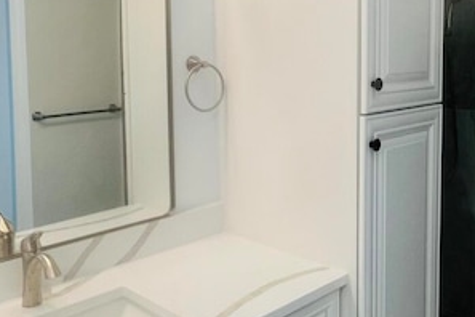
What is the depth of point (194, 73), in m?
1.73
